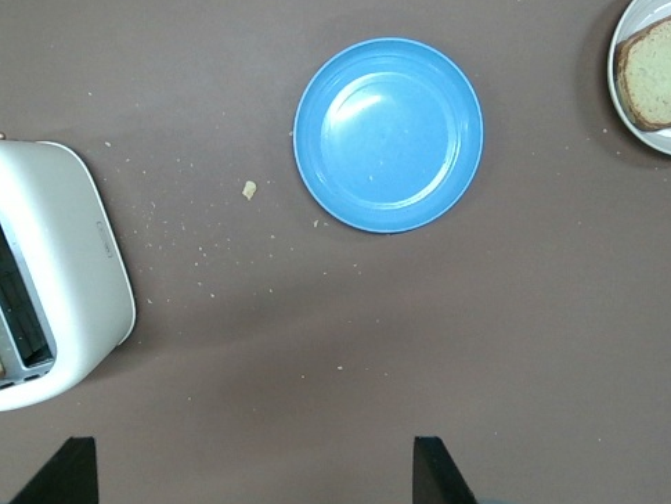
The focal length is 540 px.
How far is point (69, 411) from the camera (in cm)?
61.1
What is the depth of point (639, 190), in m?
0.594
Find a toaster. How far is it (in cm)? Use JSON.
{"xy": [17, 204], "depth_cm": 41.8}
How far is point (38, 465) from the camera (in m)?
0.619
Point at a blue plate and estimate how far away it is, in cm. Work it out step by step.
Pixel: (389, 118)
Edge pixels: (388, 38), (388, 231)
Apparent span = 231 − 38 = 193 px
Real span ≈ 20.0 cm
Depth = focal length × real span ÷ apparent span = 540 × 20.0 ÷ 193 = 56.0 cm
